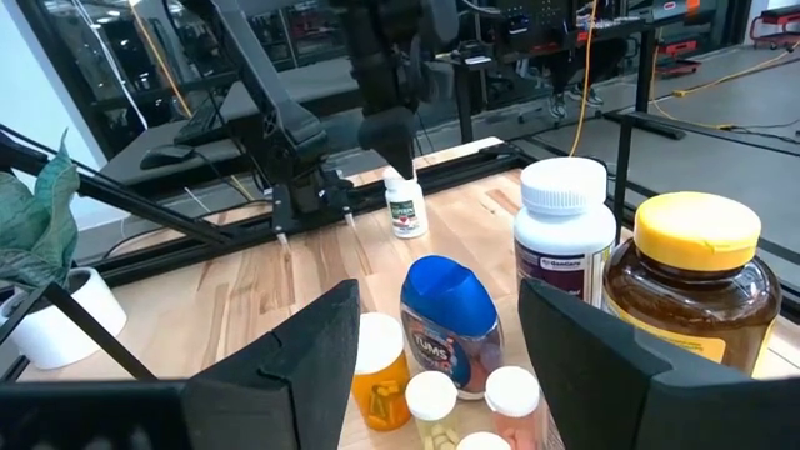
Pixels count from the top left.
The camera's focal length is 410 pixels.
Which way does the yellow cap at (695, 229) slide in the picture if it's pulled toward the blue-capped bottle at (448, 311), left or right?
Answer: Left.
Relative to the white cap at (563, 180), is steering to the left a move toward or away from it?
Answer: Away from.
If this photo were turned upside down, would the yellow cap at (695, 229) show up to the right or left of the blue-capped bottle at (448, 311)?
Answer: Left.
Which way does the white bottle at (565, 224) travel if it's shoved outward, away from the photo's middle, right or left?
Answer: Right.
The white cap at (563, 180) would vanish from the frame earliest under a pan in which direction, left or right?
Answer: Left.
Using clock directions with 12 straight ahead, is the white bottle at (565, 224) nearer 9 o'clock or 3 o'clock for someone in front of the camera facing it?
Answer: 9 o'clock.
